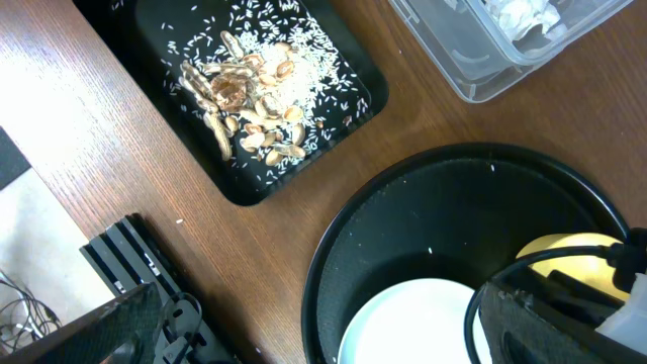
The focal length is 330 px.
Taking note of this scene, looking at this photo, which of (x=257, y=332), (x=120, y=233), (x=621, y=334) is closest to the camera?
(x=621, y=334)

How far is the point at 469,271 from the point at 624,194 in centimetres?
19.2

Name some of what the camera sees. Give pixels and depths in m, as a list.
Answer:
- black rectangular tray (344,106): 0.346 m

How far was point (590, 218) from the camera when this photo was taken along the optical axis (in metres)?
0.354

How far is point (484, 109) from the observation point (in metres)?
0.352

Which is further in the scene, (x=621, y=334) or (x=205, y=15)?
(x=205, y=15)

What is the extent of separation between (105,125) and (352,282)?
0.313m

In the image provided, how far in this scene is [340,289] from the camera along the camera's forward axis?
35.7cm

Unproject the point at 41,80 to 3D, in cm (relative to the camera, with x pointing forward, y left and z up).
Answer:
(34.2, 29.8, 10.8)

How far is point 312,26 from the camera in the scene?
34.1cm

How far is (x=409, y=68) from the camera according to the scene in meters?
0.348

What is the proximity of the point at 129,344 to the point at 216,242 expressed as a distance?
0.930ft

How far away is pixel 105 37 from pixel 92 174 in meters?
0.143

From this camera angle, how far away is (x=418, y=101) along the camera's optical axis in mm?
350

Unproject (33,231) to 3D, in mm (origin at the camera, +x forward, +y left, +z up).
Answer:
(1180, 1057, -174)

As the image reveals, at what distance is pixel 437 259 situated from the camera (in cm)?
35.7

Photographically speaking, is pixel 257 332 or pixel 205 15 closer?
pixel 205 15

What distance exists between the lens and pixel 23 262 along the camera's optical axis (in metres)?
1.191
